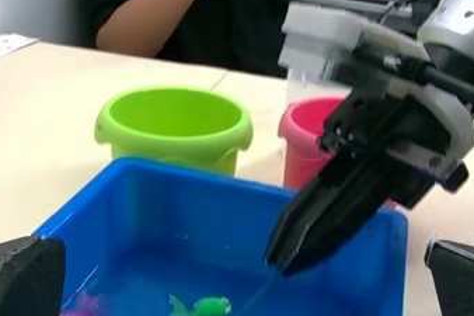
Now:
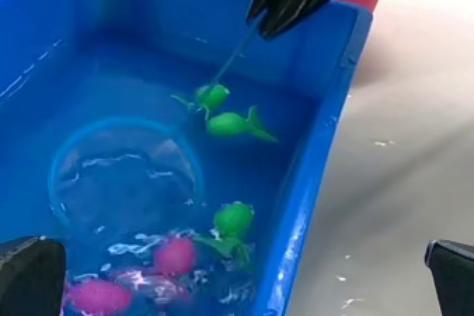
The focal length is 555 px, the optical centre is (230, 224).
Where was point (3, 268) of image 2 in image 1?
on the gripper
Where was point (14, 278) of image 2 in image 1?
on the gripper
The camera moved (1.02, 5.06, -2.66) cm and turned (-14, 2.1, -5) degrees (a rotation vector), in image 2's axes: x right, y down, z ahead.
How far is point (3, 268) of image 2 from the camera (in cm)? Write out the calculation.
In image 1: it moves with the camera, so can't triangulate
Depth ≈ 7.4 cm
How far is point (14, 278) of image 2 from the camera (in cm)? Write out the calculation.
In image 1: it moves with the camera, so can't triangulate
Depth ≈ 7.4 cm
